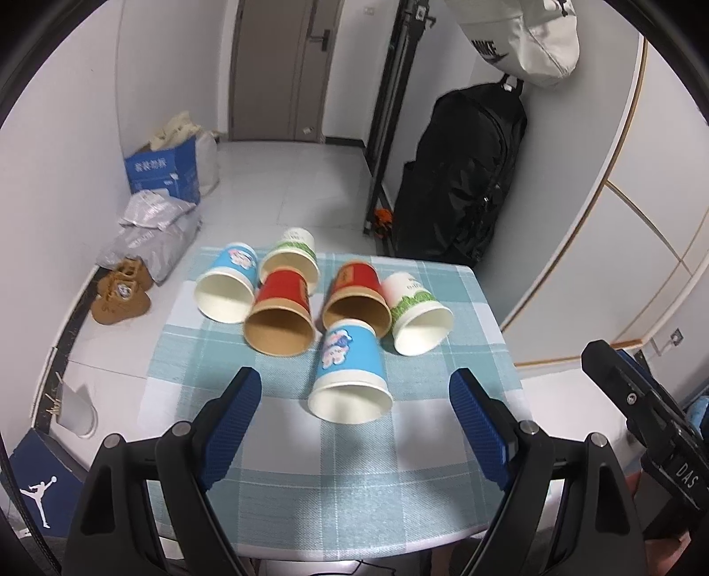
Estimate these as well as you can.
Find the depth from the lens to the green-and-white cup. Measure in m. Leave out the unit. 0.259
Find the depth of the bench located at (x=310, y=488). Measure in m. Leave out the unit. 0.189
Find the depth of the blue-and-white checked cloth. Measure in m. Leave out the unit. 0.392
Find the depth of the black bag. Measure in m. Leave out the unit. 0.409
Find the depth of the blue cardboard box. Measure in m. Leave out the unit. 0.838
